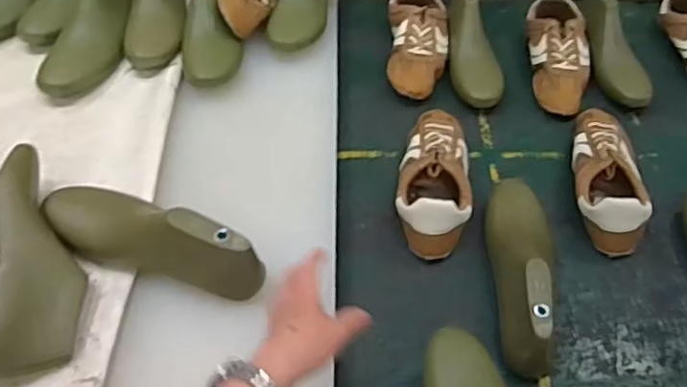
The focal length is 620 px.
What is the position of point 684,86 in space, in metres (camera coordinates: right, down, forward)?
(0.625, -0.194, 1.067)

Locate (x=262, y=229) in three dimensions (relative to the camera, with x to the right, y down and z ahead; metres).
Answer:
(-0.099, 0.043, 0.785)

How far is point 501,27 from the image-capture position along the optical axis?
1144 mm

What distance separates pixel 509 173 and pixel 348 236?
10.82 inches

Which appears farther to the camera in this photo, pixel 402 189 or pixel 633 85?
pixel 633 85

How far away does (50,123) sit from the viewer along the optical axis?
2.987 feet

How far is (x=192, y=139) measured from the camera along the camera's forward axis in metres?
0.873

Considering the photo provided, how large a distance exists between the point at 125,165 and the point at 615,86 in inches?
30.72

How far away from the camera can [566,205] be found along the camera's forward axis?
2.826 feet

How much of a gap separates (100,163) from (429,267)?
457mm

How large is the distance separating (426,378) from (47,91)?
2.215ft

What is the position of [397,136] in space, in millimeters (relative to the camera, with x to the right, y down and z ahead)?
(86, -89, 955)

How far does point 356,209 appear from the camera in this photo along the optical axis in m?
0.861

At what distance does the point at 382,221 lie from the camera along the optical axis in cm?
84.7

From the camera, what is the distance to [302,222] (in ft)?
2.619

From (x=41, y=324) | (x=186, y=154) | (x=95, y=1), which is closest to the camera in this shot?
(x=41, y=324)

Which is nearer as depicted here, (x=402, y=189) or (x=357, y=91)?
(x=402, y=189)

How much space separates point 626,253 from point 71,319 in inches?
26.83

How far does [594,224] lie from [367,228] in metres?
0.306

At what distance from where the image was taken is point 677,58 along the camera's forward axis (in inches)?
42.23

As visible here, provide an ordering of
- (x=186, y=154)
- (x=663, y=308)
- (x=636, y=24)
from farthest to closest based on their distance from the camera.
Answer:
(x=636, y=24), (x=186, y=154), (x=663, y=308)

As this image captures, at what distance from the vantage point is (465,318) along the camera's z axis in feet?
2.531

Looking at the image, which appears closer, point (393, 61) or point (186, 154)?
point (186, 154)
